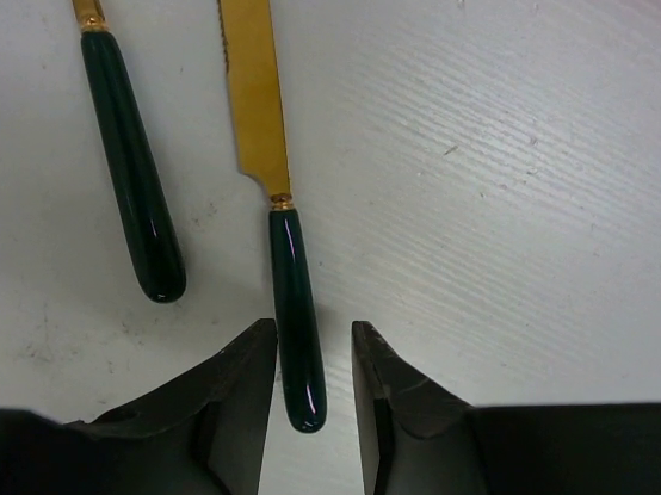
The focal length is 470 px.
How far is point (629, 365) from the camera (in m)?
0.184
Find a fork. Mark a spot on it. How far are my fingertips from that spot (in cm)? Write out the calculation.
Where the fingertips would meet: at (320, 329), depth ≈ 14.9 cm
Fork: at (134, 177), depth ≈ 14.1 cm
Ahead = object depth - fingertip depth = 14.1 - 14.9 = -0.8 cm
Right of the fingertips ≈ -5.6 cm
Down from the fingertips ≈ -4.7 cm
Straight-line distance = sqrt(ahead^2 + right^2 + down^2) = sqrt((-0.8)^2 + (-5.6)^2 + (-4.7)^2) = 7.4 cm
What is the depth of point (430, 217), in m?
0.162
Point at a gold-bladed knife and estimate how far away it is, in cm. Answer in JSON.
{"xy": [265, 165], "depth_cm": 15.0}
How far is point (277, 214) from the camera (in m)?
0.152
